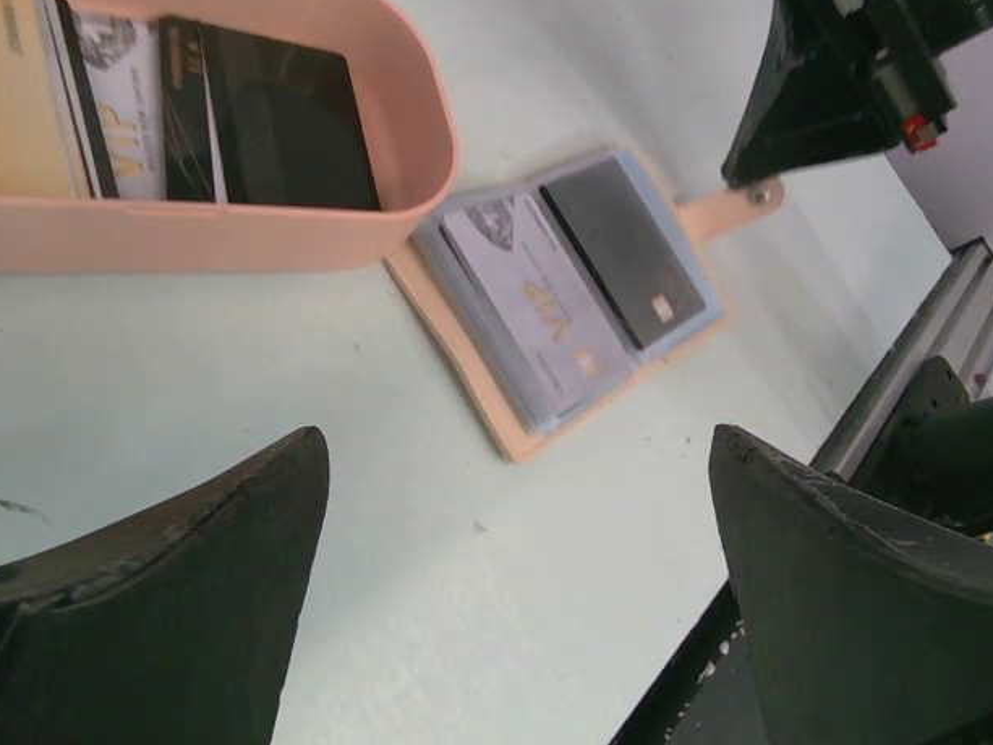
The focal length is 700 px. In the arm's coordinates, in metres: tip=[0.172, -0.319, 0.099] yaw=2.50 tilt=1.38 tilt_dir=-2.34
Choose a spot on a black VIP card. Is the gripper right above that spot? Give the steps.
Black VIP card: at (285, 110)
Spot straight below the gripper: (356, 528)
Gap right in the image ≈ -0.048 m
Gap up in the image ≈ 0.138 m
Image right, in the arm's axes = (cos(yaw), sin(yaw)) = (cos(2.50), sin(2.50)) = (-0.801, 0.598)
Image up, in the arm's axes = (-sin(yaw), cos(yaw)) = (-0.598, -0.801)
Move = gap right × image right + gap up × image up = -0.048 × (-0.801, 0.598) + 0.138 × (-0.598, -0.801) = (-0.044, -0.139) m
New position = tip + move = (0.172, -0.319) + (-0.044, -0.139) = (0.128, -0.458) m
Distance to move = √((-0.044)² + (-0.139)²) = 0.146 m
Lined up (within 0.02 m)? 0.146 ≥ 0.02, so no
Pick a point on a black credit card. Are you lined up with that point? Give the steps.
Black credit card: at (595, 203)
Spot straight below the gripper: (356, 528)
Gap right in the image ≈ 0.090 m
Gap up in the image ≈ 0.156 m
Image right, in the arm's axes = (cos(yaw), sin(yaw)) = (cos(2.50), sin(2.50)) = (-0.801, 0.598)
Image up, in the arm's axes = (-sin(yaw), cos(yaw)) = (-0.598, -0.801)
Move = gap right × image right + gap up × image up = 0.090 × (-0.801, 0.598) + 0.156 × (-0.598, -0.801) = (-0.165, -0.071) m
New position = tip + move = (0.172, -0.319) + (-0.165, -0.071) = (0.007, -0.390) m
Distance to move = √((-0.165)² + (-0.071)²) = 0.180 m
Lined up (within 0.02 m)? 0.180 ≥ 0.02, so no
